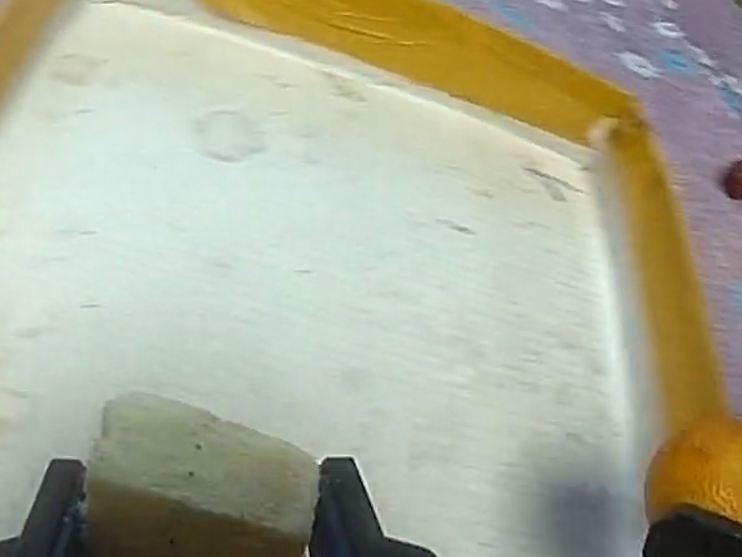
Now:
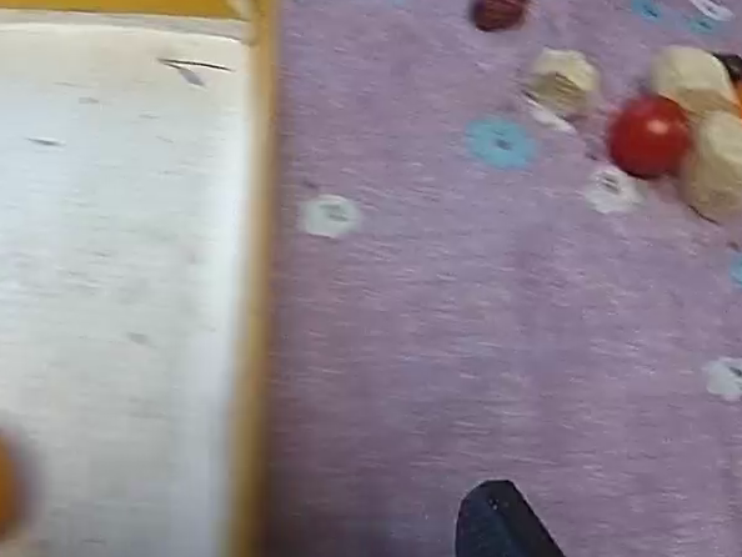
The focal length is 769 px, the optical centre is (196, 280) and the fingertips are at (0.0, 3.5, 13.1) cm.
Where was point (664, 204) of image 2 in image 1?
out of view
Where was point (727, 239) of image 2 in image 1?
out of view
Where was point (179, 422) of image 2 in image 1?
[612, 516]
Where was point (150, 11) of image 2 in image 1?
[518, 118]
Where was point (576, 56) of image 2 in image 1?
out of view
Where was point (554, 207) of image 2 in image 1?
out of view
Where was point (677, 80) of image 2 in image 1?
out of view
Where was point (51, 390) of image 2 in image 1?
[521, 479]
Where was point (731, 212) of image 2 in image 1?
out of view
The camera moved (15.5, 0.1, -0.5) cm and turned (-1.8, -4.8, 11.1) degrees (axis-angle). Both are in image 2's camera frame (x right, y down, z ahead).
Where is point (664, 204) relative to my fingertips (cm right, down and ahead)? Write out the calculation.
Match in image 1: out of view, so can't triangulate
Depth: about 23.7 cm
Right of the camera: about 16.7 cm
Down from the camera: about -2.7 cm
Offset = (right, down, depth) - fingertips = (16.7, -2.7, 23.7) - (0.0, 3.5, 13.1) = (16.7, -6.2, 10.6) cm
Would the fingertips close on that exact spot? no
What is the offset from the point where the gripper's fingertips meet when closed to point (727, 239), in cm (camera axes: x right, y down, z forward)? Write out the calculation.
Match in image 1: out of view, so can't triangulate
Depth: about 22.9 cm
Right of the camera: about 19.2 cm
Down from the camera: about -1.5 cm
Offset = (right, down, depth) - fingertips = (19.2, -1.5, 22.9) - (0.0, 3.5, 13.1) = (19.2, -5.0, 9.8) cm
Would the fingertips close on that exact spot? no
